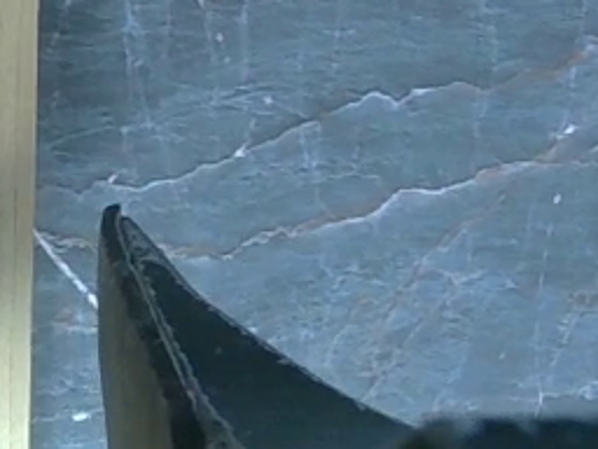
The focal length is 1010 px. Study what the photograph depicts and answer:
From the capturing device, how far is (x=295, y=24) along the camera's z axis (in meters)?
0.165

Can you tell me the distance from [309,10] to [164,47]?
24 mm

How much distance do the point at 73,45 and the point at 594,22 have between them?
93 millimetres

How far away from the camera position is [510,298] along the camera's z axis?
0.719 ft

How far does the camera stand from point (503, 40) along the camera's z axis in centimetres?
18.4

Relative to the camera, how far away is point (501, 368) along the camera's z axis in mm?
230

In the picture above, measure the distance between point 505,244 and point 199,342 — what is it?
0.405 feet

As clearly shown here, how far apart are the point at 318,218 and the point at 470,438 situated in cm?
15.2

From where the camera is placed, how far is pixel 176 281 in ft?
0.377

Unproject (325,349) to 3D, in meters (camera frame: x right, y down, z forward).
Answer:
(0.004, 0.024, 0.207)

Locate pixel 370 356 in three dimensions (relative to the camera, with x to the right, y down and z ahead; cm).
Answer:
(1.2, 2.6, 21.3)

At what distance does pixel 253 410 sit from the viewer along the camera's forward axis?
0.266ft

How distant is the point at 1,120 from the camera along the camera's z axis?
5.67 inches

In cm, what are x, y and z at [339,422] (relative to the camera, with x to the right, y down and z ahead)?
(0.2, 1.4, 7.9)

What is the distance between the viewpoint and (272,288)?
0.193 meters

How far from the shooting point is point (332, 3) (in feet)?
0.545

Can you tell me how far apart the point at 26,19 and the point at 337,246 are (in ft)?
0.257
